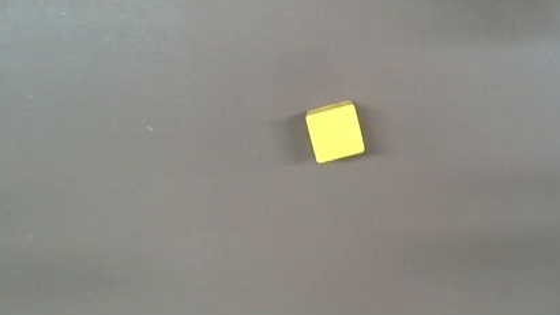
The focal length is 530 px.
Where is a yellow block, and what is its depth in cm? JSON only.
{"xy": [333, 126], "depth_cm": 51.9}
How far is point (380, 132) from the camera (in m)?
0.57
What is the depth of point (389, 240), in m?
0.60
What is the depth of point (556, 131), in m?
0.57
